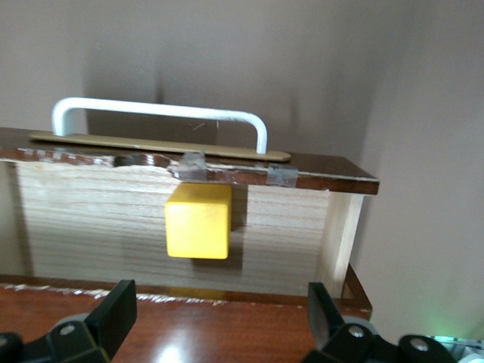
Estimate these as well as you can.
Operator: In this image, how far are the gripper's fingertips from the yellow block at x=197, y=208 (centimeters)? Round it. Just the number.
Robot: 8
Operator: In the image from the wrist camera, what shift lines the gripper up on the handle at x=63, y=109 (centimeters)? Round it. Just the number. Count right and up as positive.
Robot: (-13, +11)
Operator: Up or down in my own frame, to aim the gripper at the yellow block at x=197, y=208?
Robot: up
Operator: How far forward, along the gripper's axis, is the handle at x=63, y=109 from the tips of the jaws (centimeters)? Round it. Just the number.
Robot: 7
